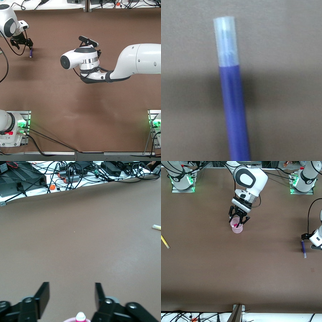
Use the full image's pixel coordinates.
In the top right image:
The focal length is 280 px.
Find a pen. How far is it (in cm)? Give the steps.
Pixel: (235, 112)
Endpoints: (223, 101), (243, 99)
Span in the image = sqrt((243 - 223)^2 + (101 - 99)^2) = 20 px
Physical span: about 1.5 cm
Depth = focal length * physical span / span in the image = 280 * 1.5 / 20 = 21.0 cm
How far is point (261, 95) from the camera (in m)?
0.221
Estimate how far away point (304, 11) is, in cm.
20.3
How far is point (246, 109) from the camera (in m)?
0.224
